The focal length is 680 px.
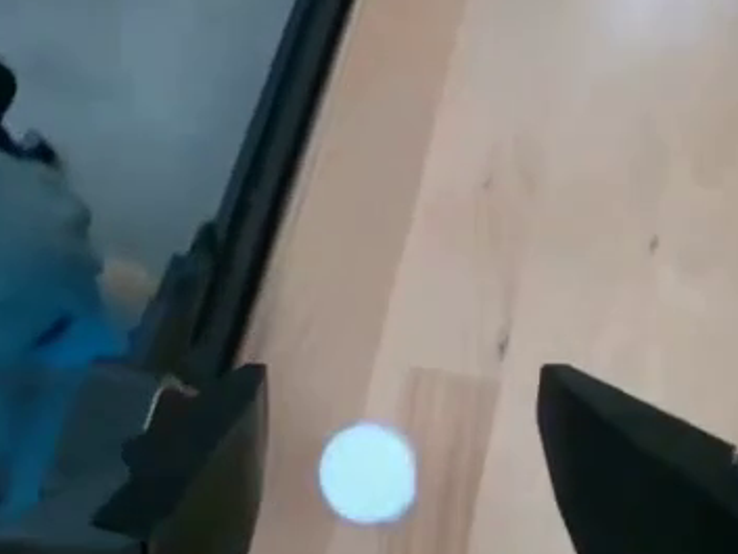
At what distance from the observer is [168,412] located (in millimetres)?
210

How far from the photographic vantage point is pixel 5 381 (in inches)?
42.03

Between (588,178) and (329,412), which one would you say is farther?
(588,178)

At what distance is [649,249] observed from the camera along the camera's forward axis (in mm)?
272

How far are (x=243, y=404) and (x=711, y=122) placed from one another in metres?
0.273

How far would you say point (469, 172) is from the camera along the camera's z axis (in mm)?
285

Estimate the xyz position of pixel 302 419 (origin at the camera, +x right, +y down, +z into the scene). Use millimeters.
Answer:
(-25, 53, 254)

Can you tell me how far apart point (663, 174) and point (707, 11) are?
0.290ft

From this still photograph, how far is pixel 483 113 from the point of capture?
0.967ft

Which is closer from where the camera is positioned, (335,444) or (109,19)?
(335,444)

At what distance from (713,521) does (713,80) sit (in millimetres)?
278

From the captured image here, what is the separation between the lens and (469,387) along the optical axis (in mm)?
256

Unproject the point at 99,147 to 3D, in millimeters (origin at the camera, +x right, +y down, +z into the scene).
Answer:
(-473, -227, 1176)

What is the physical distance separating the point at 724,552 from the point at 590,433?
0.027 m

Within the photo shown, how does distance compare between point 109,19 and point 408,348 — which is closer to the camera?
point 408,348

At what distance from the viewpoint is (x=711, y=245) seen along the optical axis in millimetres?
272

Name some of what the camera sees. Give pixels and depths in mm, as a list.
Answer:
- white-capped bottle (366, 473): 186 mm

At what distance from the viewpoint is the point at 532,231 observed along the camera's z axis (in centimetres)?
27.6
